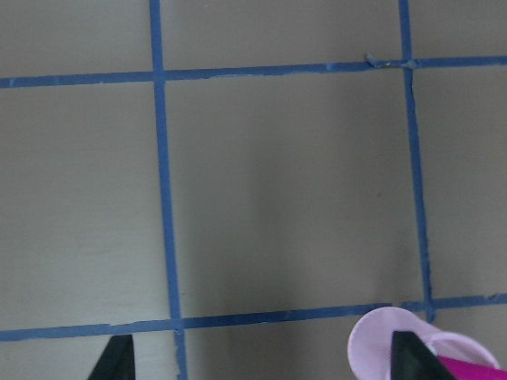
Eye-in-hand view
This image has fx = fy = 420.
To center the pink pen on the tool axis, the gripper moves 16.6 cm right and 9.6 cm down.
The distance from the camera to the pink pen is 31.3 cm.
